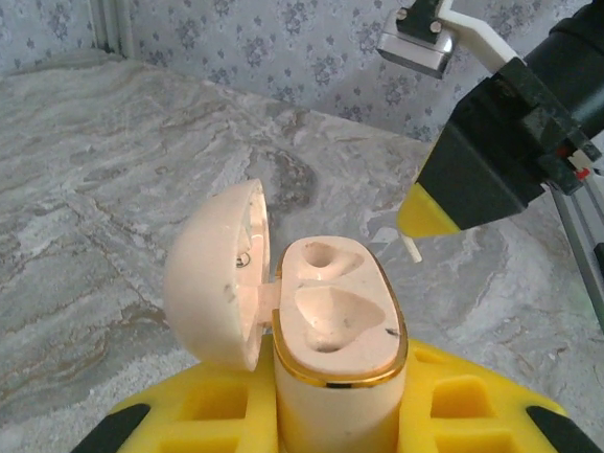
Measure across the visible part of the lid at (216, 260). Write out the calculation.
Real size: about 2.9 cm
Opposite edges: (215, 362), (218, 195)
Size in the image = sqrt((218 - 215)^2 + (362 - 195)^2) = 167 px
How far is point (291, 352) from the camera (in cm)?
6.1
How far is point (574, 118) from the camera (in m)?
0.18
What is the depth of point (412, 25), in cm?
19.6
